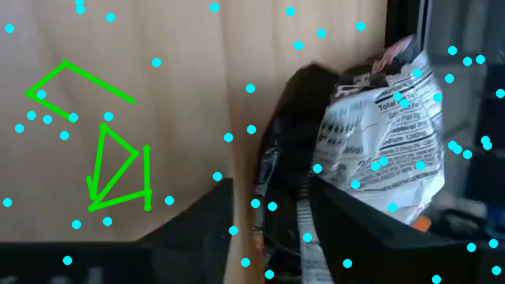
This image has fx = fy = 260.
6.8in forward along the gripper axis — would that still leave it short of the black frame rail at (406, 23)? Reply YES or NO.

NO

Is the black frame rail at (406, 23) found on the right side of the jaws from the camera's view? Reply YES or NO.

YES

